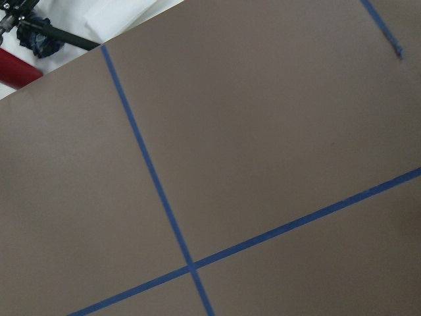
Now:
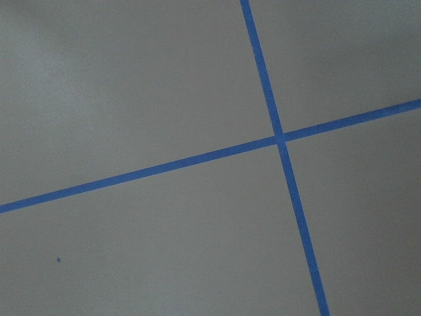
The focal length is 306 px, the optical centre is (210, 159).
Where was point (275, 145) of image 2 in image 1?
[190, 273]
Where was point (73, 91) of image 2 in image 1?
[34, 248]
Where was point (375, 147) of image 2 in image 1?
[264, 265]
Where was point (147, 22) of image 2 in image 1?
[81, 187]
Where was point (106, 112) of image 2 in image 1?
[59, 262]
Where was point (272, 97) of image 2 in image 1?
[179, 235]
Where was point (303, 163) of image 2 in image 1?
[211, 286]
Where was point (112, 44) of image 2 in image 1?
[59, 207]
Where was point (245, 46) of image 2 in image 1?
[154, 197]
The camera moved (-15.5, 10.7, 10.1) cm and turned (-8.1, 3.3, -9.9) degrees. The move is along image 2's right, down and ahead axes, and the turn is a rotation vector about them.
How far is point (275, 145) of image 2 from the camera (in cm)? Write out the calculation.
Same point in image 1: (190, 273)
Lens distortion: small
Corrected for the turn = (190, 273) rotated by (8.1, -3.3, 9.9) degrees = (158, 220)
Shift in x = 158 − 275 = -117 px
Pixels from centre = 158 − 210 = -52 px
Depth = (focal length × move right − pixels from centre × move ahead) ÷ shift = (306 × (-15.5) − (-52) × 10.1) ÷ (-117) = (-4743 − (-525.2)) ÷ (-117) = -4217.8 ÷ (-117) = 36.0 cm
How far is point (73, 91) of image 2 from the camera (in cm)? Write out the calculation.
Same point in image 1: (34, 248)
Lens distortion: small
Corrected for the turn = (34, 248) rotated by (8.1, -3.3, 9.9) degrees = (5, 172)
Shift in y = 172 − 91 = 81 px
Pixels from centre = 172 − 159 = 13 px
Depth = (focal length × move down − pixels from centre × move ahead) ÷ shift = (306 × 10.7 − 13 × 10.1) ÷ 81 = (3274.2 − 131.3) ÷ 81 = 3142.9 ÷ 81 = 38.8 cm
